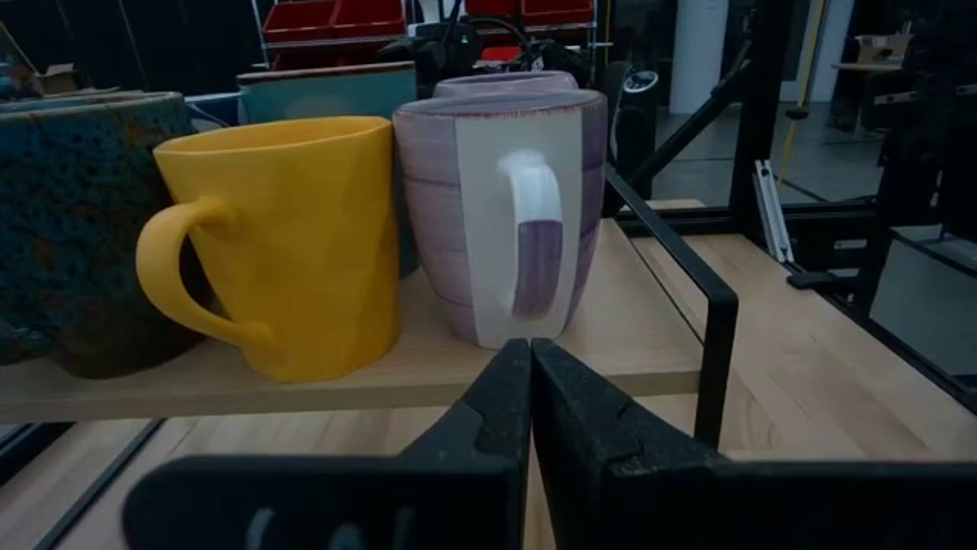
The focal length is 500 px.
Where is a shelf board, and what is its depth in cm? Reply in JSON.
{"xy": [629, 335], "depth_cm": 23.2}
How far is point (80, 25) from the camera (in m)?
3.601
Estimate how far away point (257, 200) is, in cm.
16.7
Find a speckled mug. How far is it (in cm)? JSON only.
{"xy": [83, 190], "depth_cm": 17.9}
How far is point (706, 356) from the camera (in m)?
0.195
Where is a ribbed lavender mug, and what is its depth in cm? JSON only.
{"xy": [499, 150], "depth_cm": 18.2}
